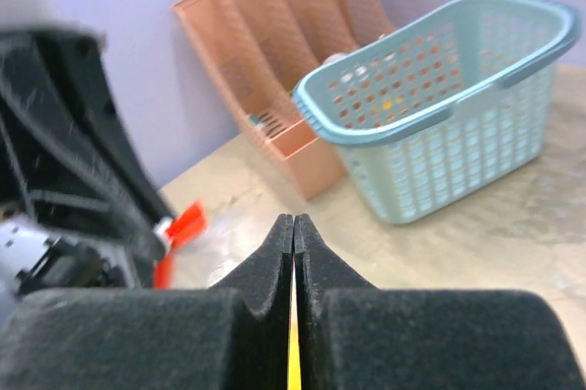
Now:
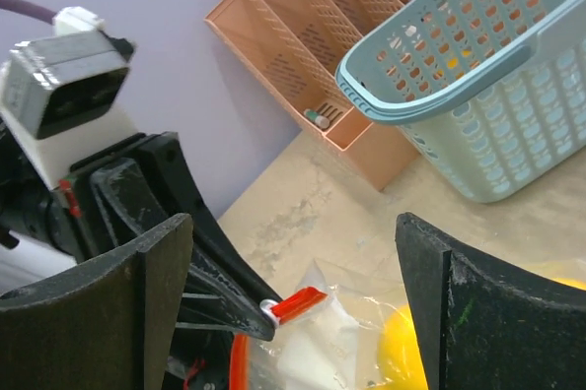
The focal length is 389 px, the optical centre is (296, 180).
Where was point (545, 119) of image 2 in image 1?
[449, 166]
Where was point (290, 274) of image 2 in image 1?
[213, 262]
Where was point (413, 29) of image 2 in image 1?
[363, 69]
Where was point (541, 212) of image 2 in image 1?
[434, 237]
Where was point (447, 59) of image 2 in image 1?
[384, 101]
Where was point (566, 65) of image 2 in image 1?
[471, 129]
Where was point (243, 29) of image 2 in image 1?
[206, 25]
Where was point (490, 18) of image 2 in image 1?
[423, 76]
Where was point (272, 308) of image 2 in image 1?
moved
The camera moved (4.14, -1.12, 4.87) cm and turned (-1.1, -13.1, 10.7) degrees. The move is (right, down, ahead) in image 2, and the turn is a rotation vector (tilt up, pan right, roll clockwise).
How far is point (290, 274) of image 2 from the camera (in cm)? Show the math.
Match in image 1: (213, 262)
Lens distortion: small
Corrected for the turn = (213, 262) rotated by (1.1, 13.1, -10.7) degrees = (318, 258)
Shift in x = 318 − 290 = 28 px
Pixels from centre = 318 − 296 = 22 px
Depth = (focal length × move right − pixels from centre × move ahead) / shift = (389 × 4.14 − 22 × 4.87) / 28 = (1610.46 − 107.14) / 28 = 1503.32 / 28 = 53.7 cm
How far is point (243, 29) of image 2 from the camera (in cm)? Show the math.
Match in image 1: (206, 25)
Lens distortion: small
Corrected for the turn = (206, 25) rotated by (1.1, 13.1, -10.7) degrees = (269, 33)
Shift in x = 269 − 243 = 26 px
Pixels from centre = 269 − 296 = -27 px
Depth = (focal length × move right − pixels from centre × move ahead) / shift = (389 × 4.14 − (-27) × 4.87) / 26 = (1610.46 − (-131.49)) / 26 = 1741.95 / 26 = 67.0 cm
